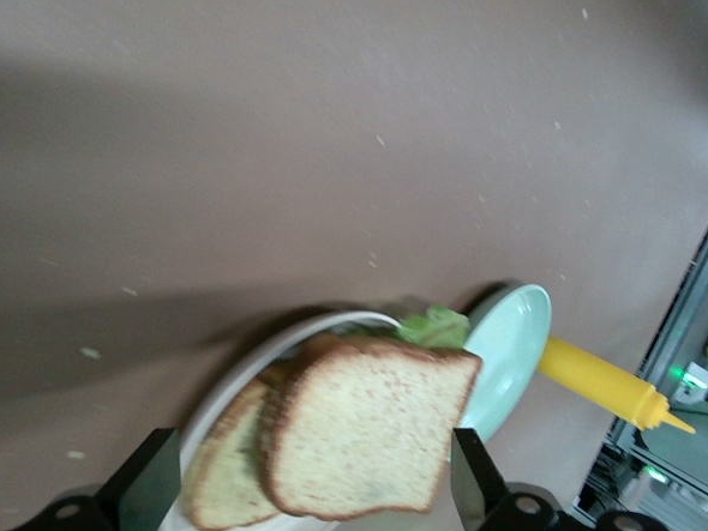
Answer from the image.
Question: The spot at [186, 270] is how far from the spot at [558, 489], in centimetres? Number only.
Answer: 123.3

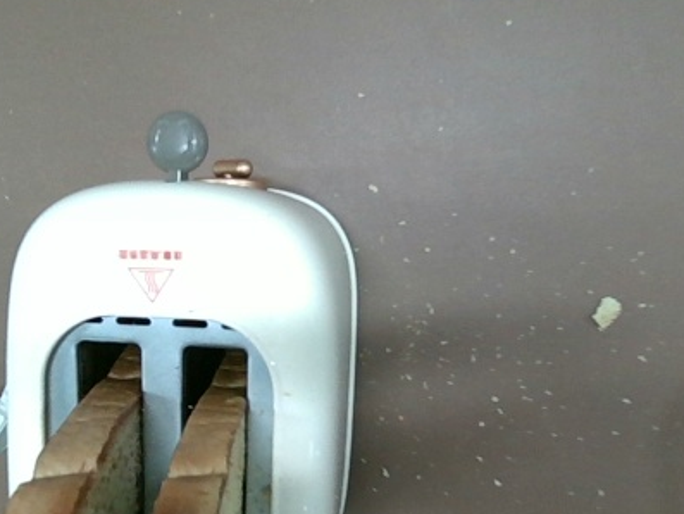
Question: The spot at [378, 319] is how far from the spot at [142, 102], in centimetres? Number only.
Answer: 19.1

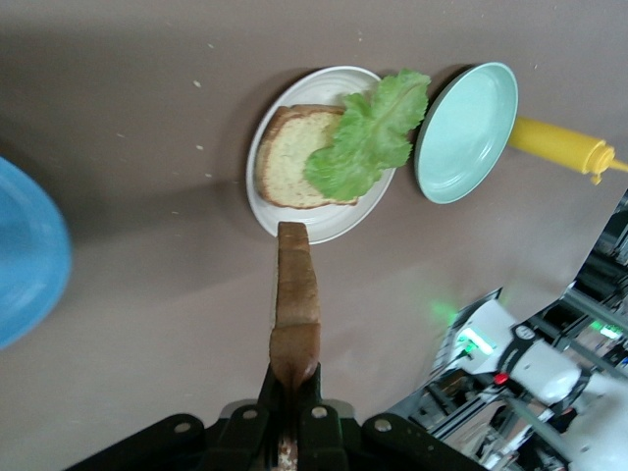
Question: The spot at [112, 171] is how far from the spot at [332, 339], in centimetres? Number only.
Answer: 44.4

